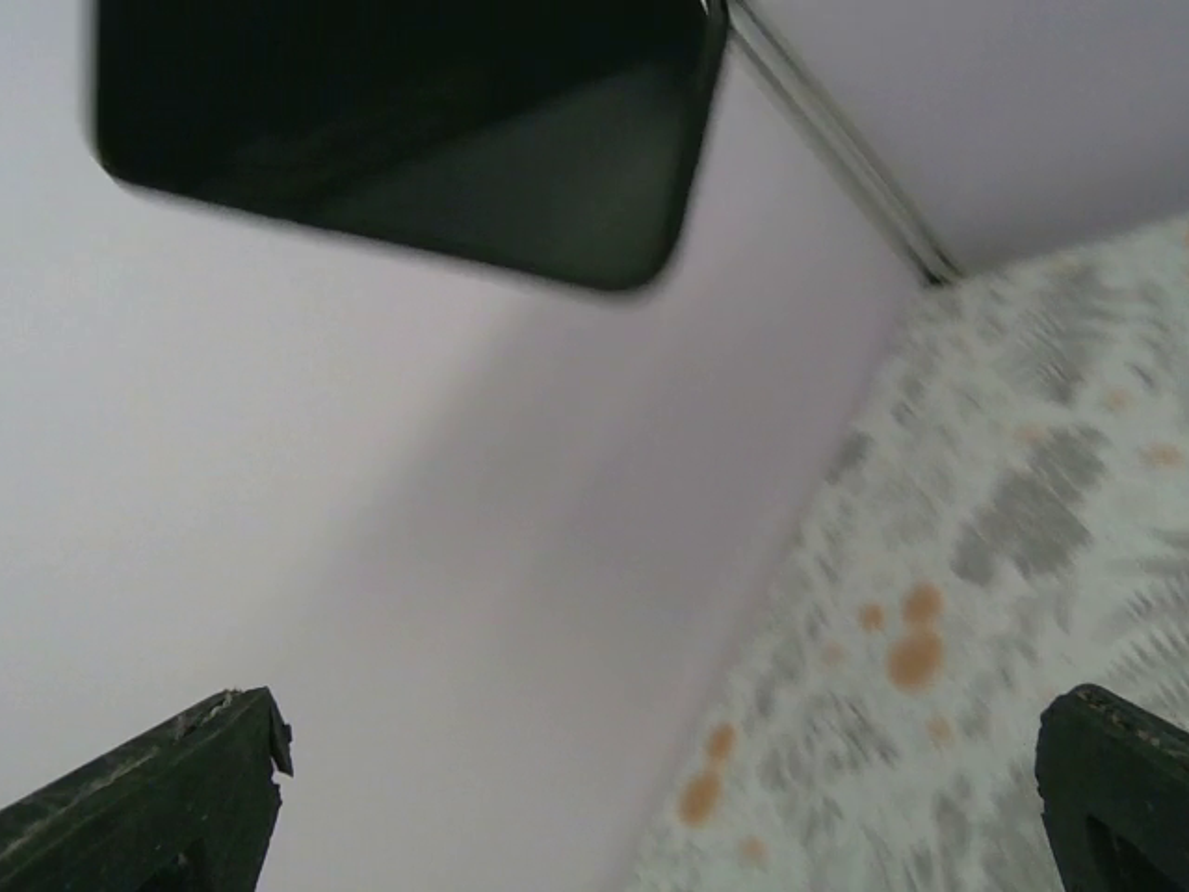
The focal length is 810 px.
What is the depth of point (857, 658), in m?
0.54
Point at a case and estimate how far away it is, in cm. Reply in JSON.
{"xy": [407, 129], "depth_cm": 18.7}
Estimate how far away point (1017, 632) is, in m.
0.46
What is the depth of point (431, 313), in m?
0.53
